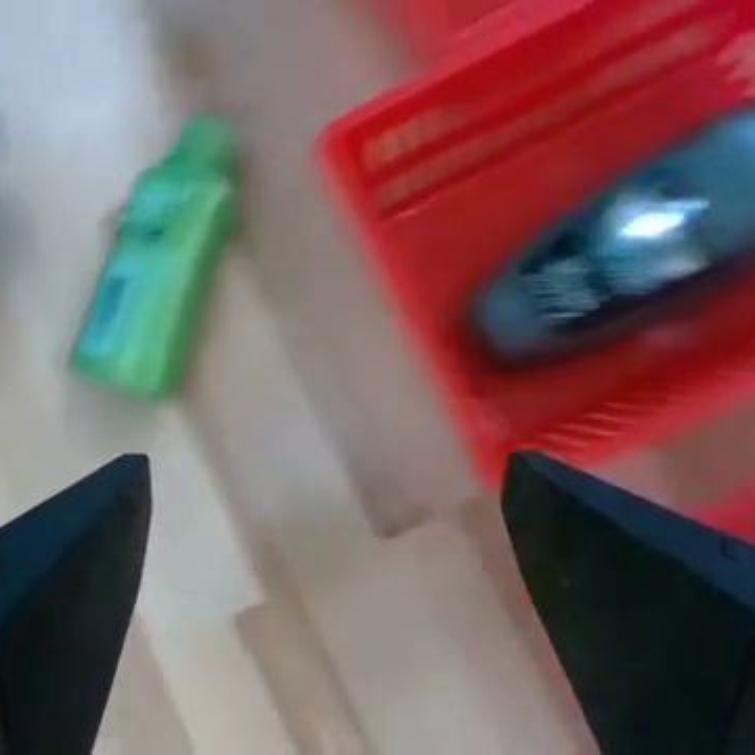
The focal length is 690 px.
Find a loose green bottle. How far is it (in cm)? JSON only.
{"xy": [154, 294], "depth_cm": 22.7}
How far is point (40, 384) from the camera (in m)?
0.258
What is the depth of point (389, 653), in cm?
22.0
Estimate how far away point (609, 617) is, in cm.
8.0
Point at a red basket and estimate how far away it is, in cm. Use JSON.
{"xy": [451, 145], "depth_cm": 21.7}
